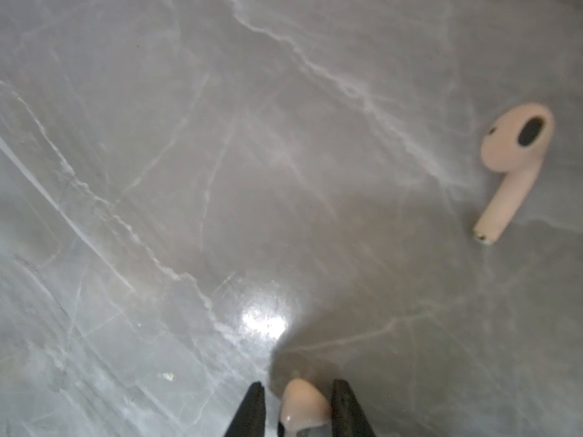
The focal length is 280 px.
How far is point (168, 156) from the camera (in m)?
0.10
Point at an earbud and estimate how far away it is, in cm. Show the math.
Pixel: (516, 141)
Endpoints: (484, 164), (534, 182)
Span in the image = √((534 − 484)² + (182 − 164)²) = 53 px
Actual span ≈ 1.3 cm
Depth = focal length × actual span / span in the image = 280 × 1.3 / 53 = 6.9 cm
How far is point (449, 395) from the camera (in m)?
0.09
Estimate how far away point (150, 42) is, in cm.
9.7
